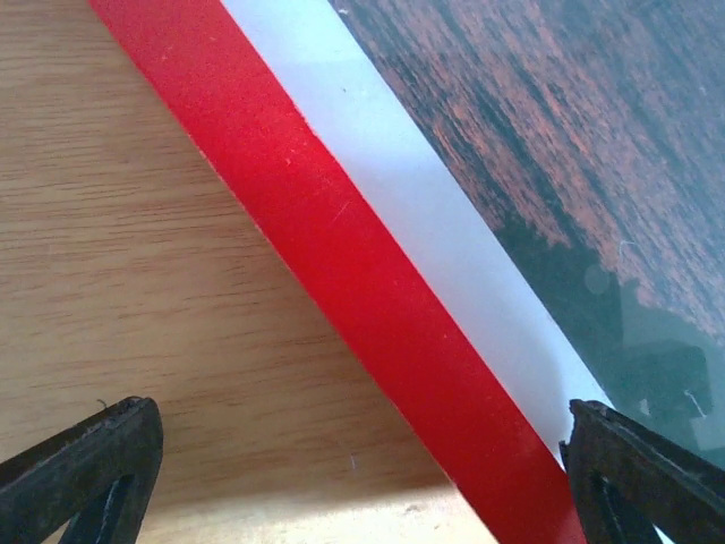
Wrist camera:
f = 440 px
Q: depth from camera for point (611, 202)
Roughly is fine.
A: About 11 cm from the camera.
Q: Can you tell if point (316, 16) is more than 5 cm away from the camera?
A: yes
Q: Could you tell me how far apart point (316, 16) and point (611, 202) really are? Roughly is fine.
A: Approximately 9 cm.
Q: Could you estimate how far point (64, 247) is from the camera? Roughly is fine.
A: Depth: 10 cm.
